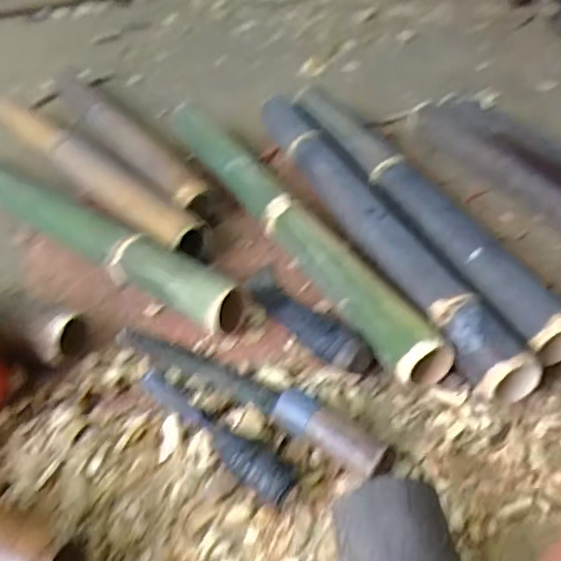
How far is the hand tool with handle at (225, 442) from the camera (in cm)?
52.0
